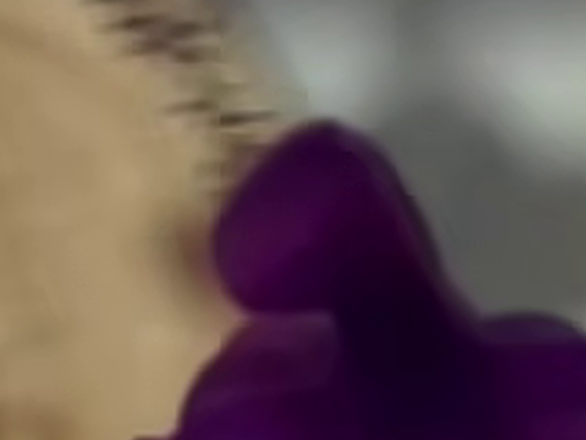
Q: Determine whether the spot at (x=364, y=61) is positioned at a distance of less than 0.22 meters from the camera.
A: no
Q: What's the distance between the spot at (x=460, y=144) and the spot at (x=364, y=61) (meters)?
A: 0.042 meters
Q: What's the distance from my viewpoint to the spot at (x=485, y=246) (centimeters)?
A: 34.3 centimeters
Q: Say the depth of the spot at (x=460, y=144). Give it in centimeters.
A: 34.3 centimeters
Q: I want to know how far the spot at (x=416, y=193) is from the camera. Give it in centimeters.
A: 34.7 centimeters
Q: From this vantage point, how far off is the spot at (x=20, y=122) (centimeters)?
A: 37.3 centimeters
